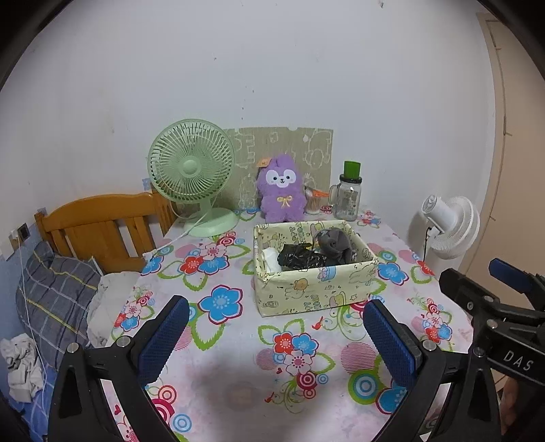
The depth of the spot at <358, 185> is 23.3 inches.
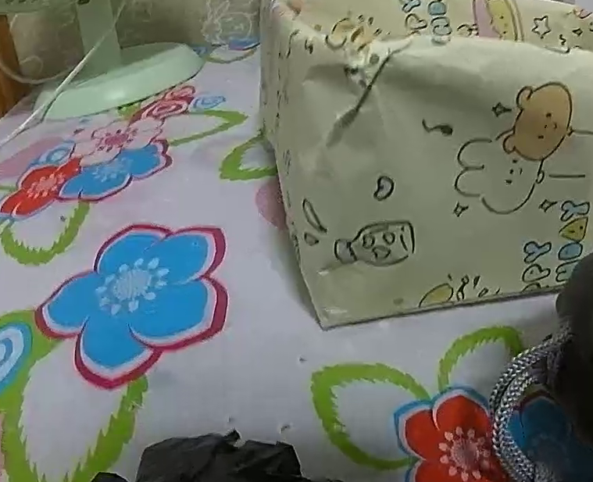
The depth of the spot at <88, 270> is 8.1 inches.
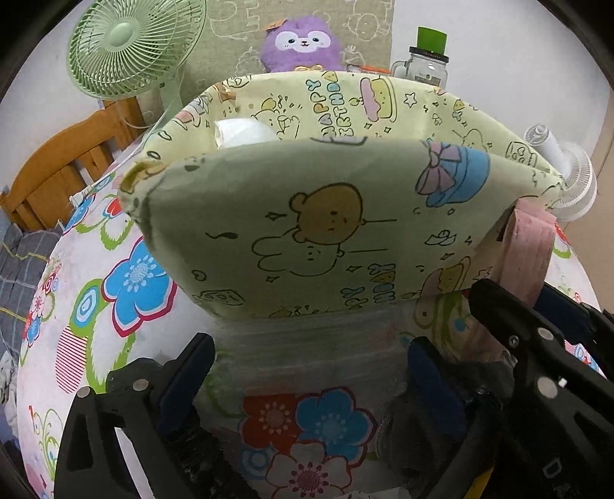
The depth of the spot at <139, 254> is 6.3 inches.
